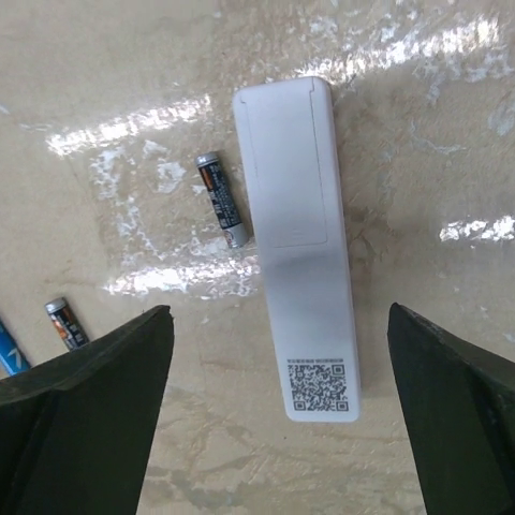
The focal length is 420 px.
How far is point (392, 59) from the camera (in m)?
0.158
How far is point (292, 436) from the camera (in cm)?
23.0
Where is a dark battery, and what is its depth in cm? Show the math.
Pixel: (208, 165)
Endpoints: (205, 155), (240, 246)
Size in the image = √((240 - 205)² + (246 - 155)²) = 97 px
True size ≈ 4.2 cm
Depth = focal length × true size / size in the image = 420 × 4.2 / 97 = 18.2 cm
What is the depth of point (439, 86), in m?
0.158
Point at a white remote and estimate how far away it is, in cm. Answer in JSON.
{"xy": [285, 122], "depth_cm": 15.4}
